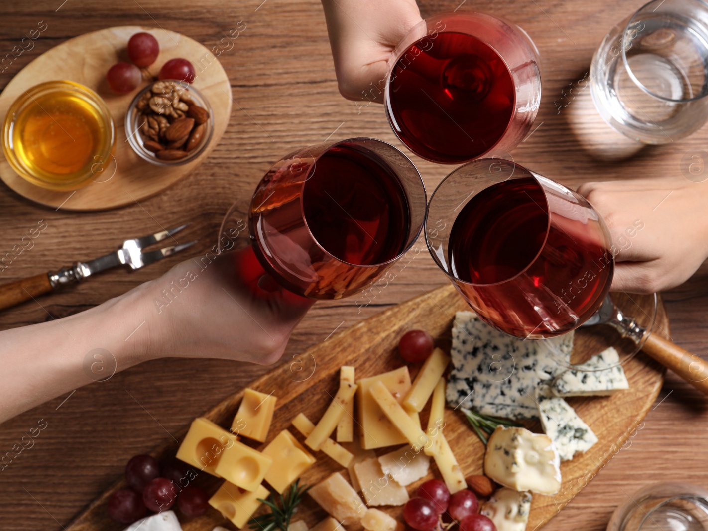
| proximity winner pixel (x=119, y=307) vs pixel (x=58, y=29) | pixel (x=119, y=307) |
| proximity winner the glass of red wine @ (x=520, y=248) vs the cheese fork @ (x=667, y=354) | the glass of red wine |
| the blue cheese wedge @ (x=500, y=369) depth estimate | 58 centimetres |
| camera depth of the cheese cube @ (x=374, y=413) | 57 centimetres |
